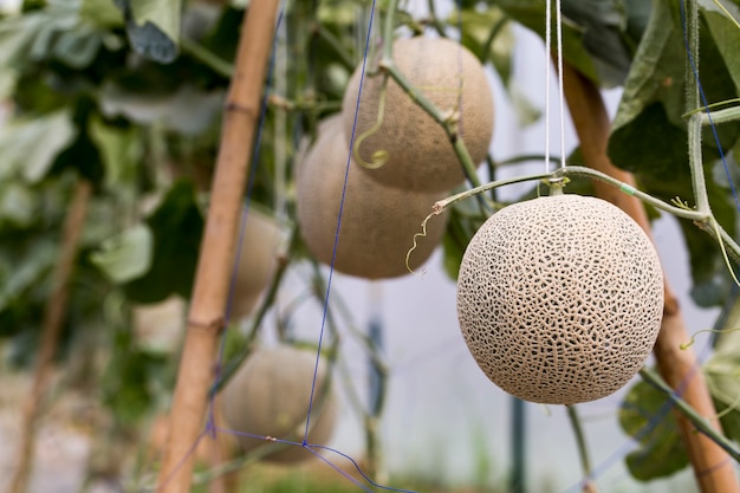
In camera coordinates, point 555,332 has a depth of 33.8 in.
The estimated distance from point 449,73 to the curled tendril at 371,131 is 3.1 in.
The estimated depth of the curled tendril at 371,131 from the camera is 42.0 in.
